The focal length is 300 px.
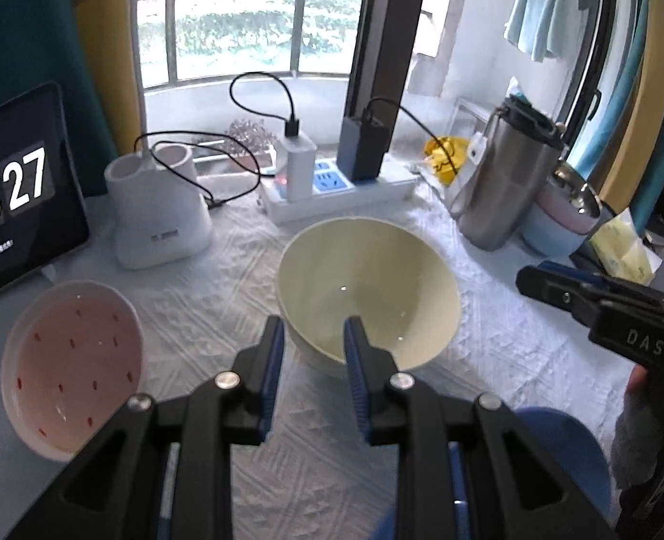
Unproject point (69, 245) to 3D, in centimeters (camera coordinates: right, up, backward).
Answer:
(-24.9, 1.9, -19.6)

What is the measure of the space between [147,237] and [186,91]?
1.578 metres

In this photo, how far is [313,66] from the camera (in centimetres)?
155.4

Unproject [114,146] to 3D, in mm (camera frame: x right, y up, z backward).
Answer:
(-229, 128, -226)

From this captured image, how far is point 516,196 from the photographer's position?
25.1cm

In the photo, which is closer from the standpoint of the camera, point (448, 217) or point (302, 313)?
point (302, 313)

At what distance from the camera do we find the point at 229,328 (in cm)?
20.6

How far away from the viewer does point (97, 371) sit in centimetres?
15.2

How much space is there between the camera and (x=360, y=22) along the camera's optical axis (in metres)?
0.332

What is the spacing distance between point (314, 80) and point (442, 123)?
3.750 feet

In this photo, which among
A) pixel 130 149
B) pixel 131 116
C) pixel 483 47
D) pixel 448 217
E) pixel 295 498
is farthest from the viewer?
pixel 483 47

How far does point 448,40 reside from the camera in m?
1.500

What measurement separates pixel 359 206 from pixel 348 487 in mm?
271

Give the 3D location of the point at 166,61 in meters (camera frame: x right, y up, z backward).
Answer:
(-0.916, 1.168, -1.137)

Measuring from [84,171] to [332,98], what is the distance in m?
1.704

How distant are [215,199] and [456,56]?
2268 mm

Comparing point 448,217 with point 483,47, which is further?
point 483,47

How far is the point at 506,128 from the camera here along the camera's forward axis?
0.696 feet

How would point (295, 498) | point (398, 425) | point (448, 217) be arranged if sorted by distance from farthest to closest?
point (448, 217), point (295, 498), point (398, 425)

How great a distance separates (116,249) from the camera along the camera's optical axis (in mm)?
221

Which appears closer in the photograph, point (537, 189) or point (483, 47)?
point (537, 189)

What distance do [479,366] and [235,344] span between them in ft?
0.640

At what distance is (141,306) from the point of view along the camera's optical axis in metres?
0.199
